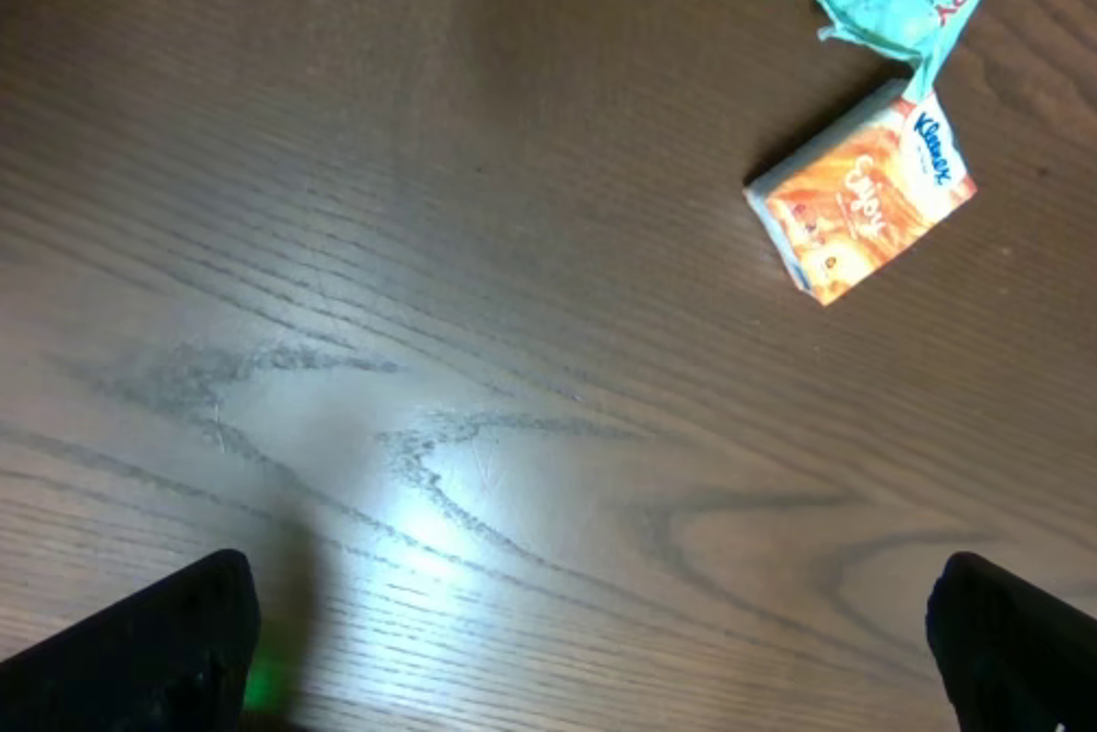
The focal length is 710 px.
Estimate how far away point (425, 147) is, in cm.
25.7
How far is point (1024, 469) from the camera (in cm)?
34.4
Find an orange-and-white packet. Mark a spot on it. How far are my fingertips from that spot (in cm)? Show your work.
Where the fingertips would meet: pixel (583, 591), depth ≈ 9.5 cm
Orange-and-white packet: pixel (873, 179), depth ≈ 25.7 cm
Forward = object depth − fingertip depth = 25.7 − 9.5 = 16.2 cm
Right of the fingertips ≈ 10.5 cm
Down from the fingertips ≈ -9.3 cm
Straight-line distance = √(forward² + right² + down²) = √(16.2² + 10.5² + (-9.3)²) = 21.4 cm
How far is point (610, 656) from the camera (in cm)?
34.0
